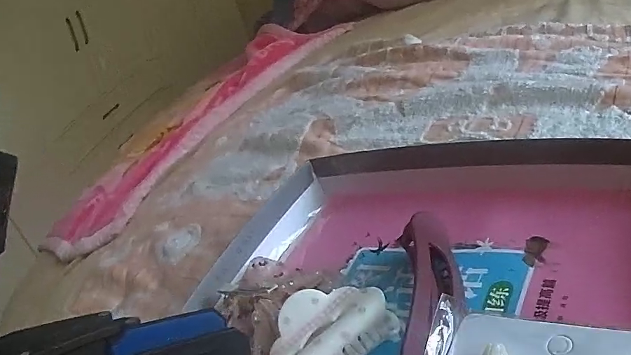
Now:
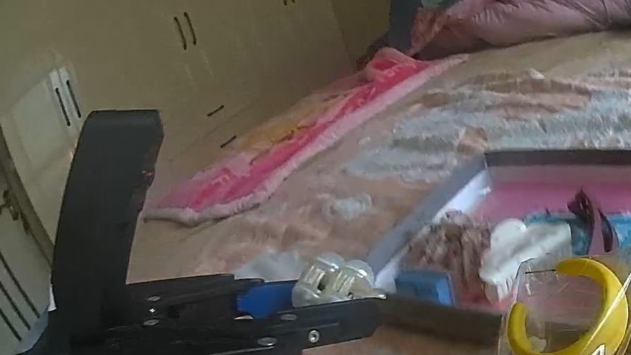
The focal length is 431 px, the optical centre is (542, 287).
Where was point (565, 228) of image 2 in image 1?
[378, 297]
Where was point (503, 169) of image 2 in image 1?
[337, 180]
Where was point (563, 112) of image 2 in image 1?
[431, 85]
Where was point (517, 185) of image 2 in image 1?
[354, 199]
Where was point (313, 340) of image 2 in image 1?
moved
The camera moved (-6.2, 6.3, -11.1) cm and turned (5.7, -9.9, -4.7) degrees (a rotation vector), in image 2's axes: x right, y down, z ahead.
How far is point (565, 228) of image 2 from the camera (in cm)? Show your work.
Match in image 1: (378, 297)
Lens distortion: too large to triangulate
Estimated depth ≈ 31.5 cm
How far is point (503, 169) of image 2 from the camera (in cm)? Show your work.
Match in image 1: (337, 180)
Lens distortion: too large to triangulate
Estimated depth ≈ 45.2 cm
